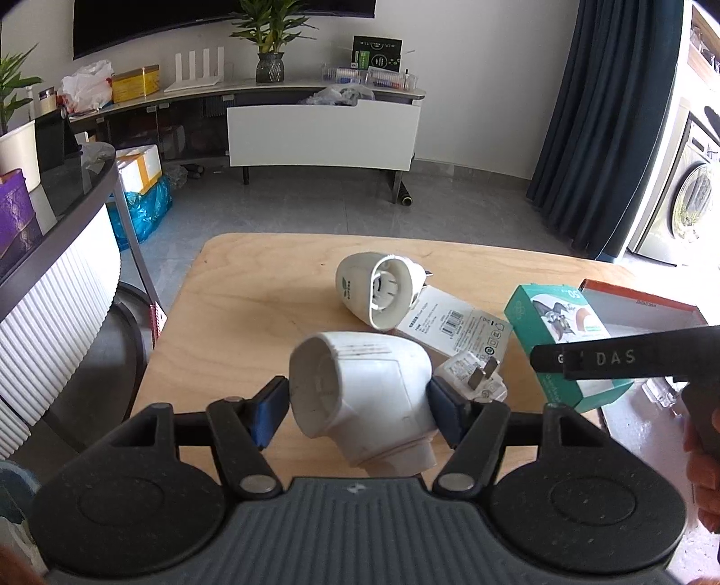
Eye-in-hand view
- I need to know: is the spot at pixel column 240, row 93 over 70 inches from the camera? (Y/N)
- N
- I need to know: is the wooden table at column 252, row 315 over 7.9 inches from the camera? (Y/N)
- Y
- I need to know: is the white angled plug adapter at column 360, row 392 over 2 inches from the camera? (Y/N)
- Y
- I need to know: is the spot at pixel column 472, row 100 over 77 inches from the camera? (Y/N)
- N
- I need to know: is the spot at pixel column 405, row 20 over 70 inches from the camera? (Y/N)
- N
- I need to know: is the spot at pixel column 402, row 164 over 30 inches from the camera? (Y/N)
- Y
